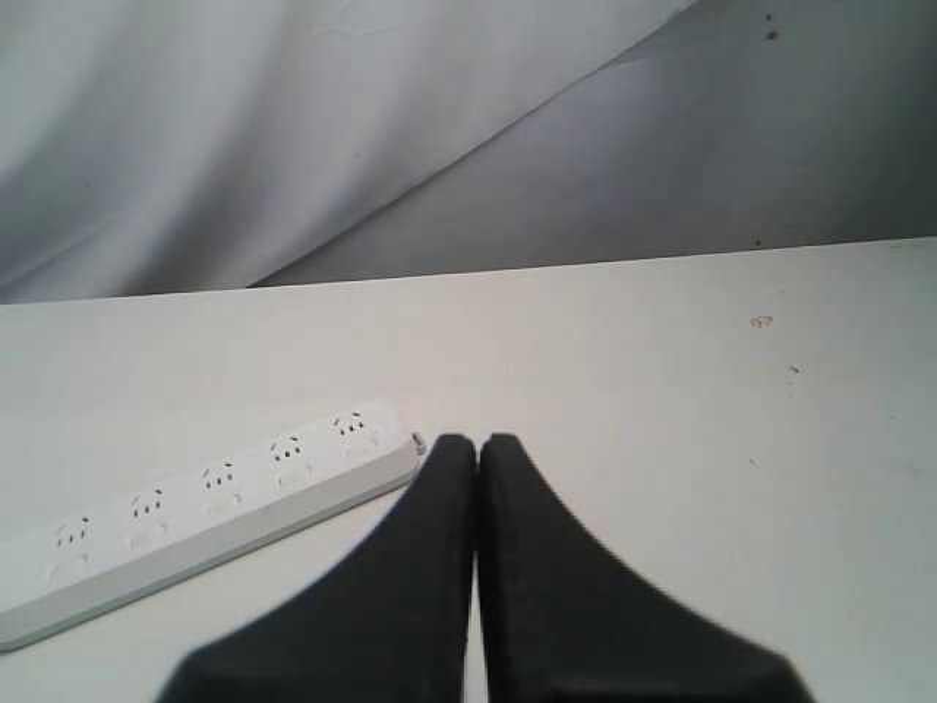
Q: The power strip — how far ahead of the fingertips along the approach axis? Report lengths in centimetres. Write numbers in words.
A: twenty-six centimetres
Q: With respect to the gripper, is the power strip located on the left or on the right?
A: left
